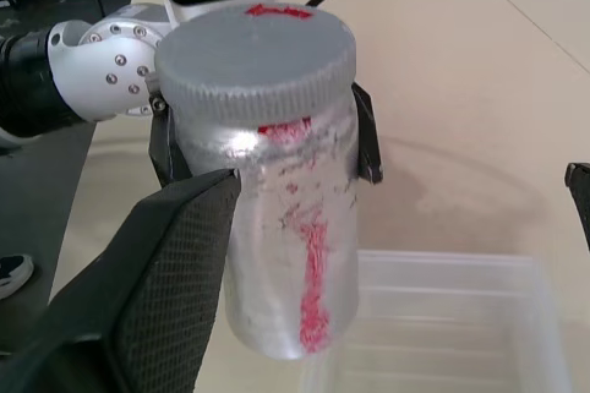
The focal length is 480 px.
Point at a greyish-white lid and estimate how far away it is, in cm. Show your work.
Position in the image: (251, 65)
Endpoints: (157, 73), (355, 55)
Apparent span = sqrt((355 - 157)^2 + (73 - 55)^2) = 199 px
Actual span ≈ 4.7 cm
Distance from the camera = focal length * actual span / apparent span = 480 * 4.7 / 199 = 11.3 cm
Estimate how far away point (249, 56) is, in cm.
11.6
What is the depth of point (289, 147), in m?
0.117
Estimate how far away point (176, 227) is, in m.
0.071
